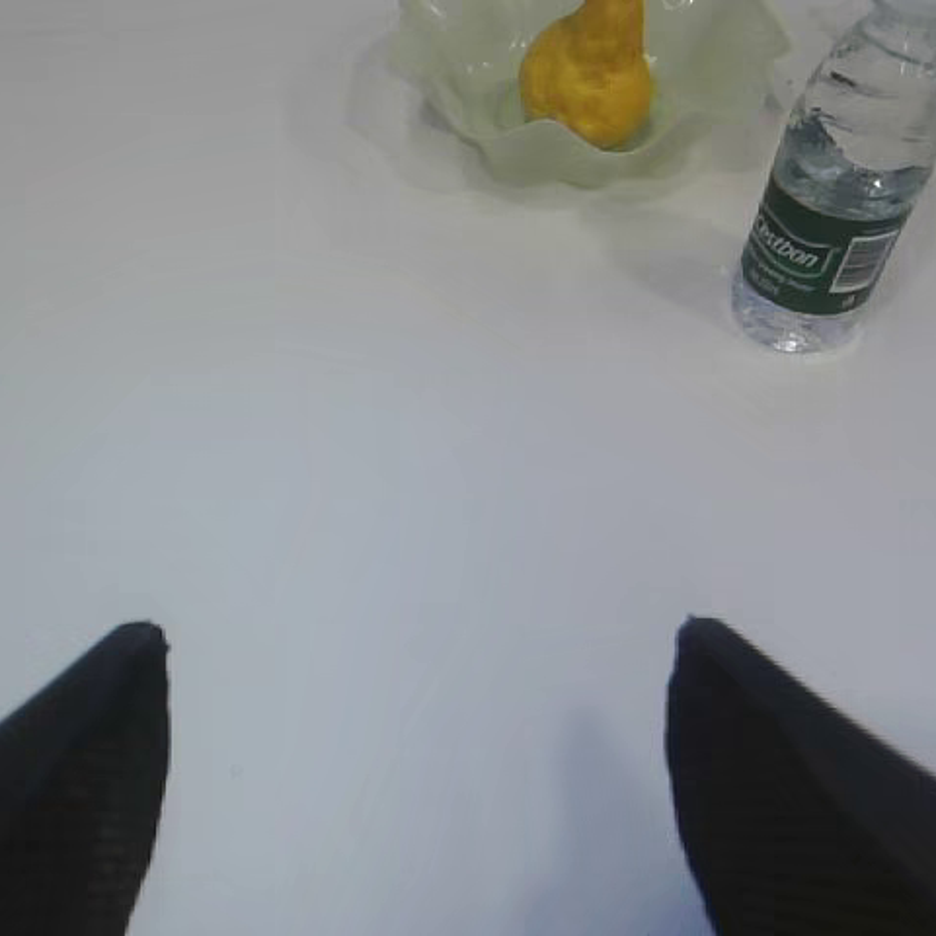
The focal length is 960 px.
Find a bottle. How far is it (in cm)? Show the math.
Pixel: (870, 121)
Edges: (785, 136), (917, 195)
Apparent size = sqrt((917 - 785)^2 + (195 - 136)^2) = 145 px
Real size: about 5.4 cm
Depth = focal length * real size / apparent size = 960 * 5.4 / 145 = 35.8 cm
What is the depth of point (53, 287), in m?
0.475
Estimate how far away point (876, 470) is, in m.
0.398
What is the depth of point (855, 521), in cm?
38.3
